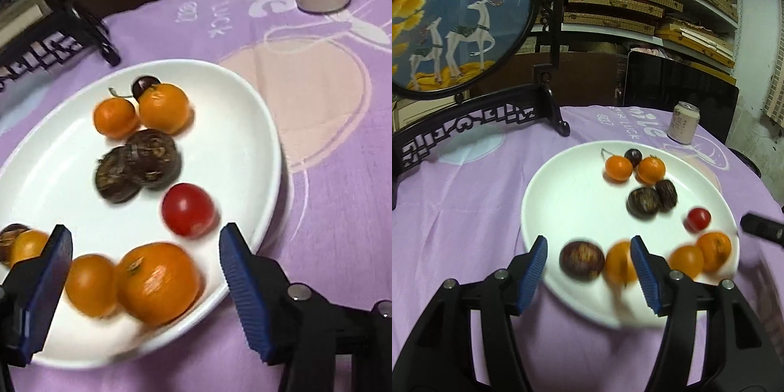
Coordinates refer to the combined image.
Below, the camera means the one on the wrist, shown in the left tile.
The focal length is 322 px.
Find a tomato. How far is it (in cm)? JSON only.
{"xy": [187, 210], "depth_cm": 17.2}
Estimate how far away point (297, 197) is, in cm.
17.5
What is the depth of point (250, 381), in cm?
12.0
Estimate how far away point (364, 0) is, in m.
0.25
